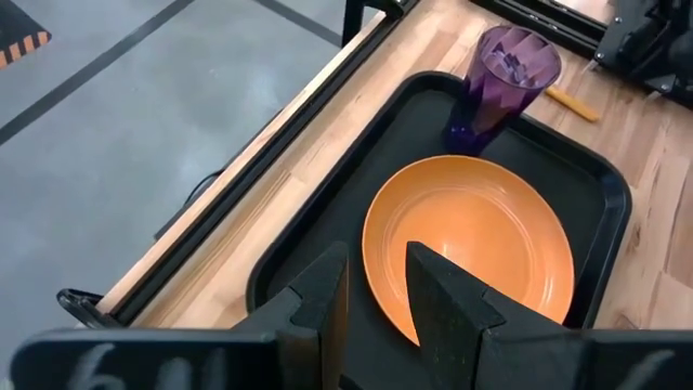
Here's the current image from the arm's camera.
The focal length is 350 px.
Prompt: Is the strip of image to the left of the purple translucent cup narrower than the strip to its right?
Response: no

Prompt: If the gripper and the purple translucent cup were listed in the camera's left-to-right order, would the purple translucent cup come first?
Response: no

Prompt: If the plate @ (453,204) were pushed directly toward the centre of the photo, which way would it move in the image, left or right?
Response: left

